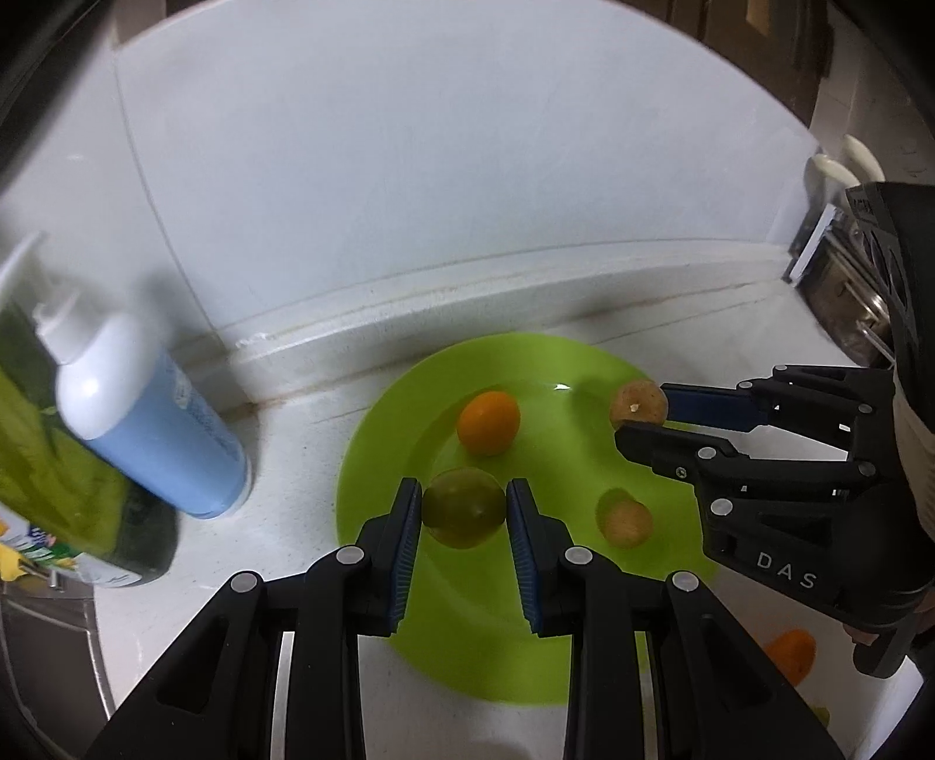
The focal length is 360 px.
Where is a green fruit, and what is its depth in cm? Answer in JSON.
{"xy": [464, 515], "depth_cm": 10.6}
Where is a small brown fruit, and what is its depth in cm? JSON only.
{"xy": [627, 524], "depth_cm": 16.0}
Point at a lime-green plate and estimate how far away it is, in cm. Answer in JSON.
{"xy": [543, 654], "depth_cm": 13.5}
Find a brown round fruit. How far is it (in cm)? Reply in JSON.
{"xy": [638, 403], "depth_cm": 14.3}
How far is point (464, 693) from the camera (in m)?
0.118
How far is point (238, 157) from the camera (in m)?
0.113
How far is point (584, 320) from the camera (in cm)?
28.1
